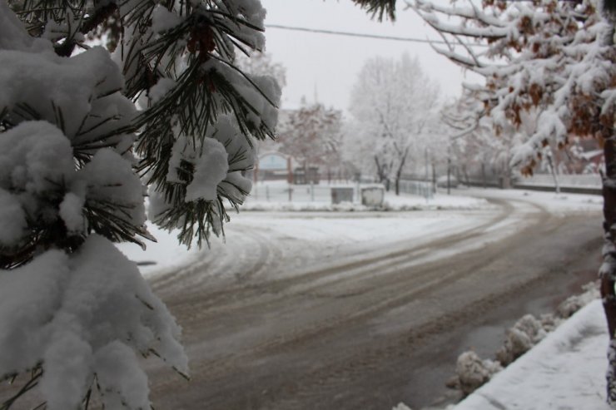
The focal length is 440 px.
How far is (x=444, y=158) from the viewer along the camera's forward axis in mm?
39469

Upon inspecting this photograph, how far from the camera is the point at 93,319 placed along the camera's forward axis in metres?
0.78

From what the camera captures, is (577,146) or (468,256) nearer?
(468,256)

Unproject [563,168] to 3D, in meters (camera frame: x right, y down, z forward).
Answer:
(23.84, -3.41, 40.81)

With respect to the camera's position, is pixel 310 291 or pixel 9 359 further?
pixel 310 291

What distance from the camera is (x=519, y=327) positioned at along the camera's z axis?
20.6ft

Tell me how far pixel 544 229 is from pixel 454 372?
12.9 meters

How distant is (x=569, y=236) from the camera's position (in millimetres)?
14906

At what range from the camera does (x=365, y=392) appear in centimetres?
510

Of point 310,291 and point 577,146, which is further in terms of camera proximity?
point 577,146

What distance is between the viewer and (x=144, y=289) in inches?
35.6

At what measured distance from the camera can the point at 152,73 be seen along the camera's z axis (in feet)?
4.25

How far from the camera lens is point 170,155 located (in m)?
1.21

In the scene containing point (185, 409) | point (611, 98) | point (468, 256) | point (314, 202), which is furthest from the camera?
point (314, 202)

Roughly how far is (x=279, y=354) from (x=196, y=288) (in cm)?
390

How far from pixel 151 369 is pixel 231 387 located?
1184 mm

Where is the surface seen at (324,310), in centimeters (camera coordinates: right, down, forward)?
(29, 190, 786)

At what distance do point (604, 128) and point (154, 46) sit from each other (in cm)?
396

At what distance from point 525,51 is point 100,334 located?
467cm

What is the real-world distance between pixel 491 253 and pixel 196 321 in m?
8.74

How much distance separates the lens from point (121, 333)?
817 millimetres

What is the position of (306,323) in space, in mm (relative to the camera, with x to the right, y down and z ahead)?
(-21, 1965, 7234)

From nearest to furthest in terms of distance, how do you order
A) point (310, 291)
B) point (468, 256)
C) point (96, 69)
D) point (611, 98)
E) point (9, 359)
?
point (9, 359)
point (96, 69)
point (611, 98)
point (310, 291)
point (468, 256)
